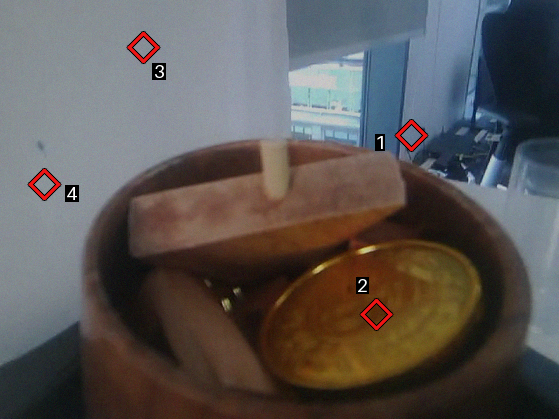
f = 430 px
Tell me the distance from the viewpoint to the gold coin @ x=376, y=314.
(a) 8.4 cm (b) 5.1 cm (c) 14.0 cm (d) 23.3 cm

(a)

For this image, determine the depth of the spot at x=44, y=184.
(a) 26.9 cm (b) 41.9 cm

(b)

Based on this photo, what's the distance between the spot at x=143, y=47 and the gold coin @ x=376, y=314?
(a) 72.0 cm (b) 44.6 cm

(b)

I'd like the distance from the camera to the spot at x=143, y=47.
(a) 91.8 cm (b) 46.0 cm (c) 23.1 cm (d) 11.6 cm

(b)

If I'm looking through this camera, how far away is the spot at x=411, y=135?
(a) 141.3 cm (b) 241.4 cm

(b)

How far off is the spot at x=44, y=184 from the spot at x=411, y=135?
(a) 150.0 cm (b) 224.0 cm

(b)

